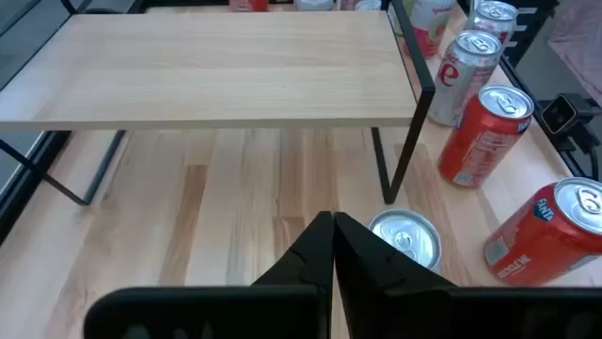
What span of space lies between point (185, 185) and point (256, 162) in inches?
3.72

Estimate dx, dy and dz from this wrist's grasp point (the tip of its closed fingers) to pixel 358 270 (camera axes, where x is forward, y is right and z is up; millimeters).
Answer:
(-38, 3, -4)

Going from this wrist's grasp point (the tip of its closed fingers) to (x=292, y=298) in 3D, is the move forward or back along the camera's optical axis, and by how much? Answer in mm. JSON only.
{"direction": "back", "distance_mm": 75}

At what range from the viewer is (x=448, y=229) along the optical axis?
1.175ft

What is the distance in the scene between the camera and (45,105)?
256mm

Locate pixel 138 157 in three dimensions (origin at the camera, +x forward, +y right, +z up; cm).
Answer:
(41.0, -22.2, 1.8)

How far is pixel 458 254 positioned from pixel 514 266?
0.052 m

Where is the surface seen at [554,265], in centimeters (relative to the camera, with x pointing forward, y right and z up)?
(26.7, 22.3, -8.3)

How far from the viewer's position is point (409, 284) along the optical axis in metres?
0.058

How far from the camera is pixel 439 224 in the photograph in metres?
0.363

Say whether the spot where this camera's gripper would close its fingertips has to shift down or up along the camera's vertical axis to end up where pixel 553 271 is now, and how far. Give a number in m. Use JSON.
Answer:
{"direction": "down", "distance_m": 0.072}

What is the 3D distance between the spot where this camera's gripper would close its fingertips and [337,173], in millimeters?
299

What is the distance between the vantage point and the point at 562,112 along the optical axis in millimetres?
445

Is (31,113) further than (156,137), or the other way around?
(156,137)

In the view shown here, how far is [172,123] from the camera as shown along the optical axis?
0.255 meters

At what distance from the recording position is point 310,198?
38.2cm

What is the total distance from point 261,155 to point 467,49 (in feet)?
0.974

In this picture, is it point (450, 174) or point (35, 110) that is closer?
point (35, 110)

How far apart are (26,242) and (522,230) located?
1.676 ft

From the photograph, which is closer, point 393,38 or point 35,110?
point 35,110

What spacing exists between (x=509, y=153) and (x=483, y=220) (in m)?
0.136

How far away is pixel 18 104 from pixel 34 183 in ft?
0.559

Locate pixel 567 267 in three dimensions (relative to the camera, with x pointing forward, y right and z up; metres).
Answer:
(0.263, 0.231, -0.084)

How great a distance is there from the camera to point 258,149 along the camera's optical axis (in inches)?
16.85

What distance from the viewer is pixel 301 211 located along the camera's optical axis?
0.370 metres
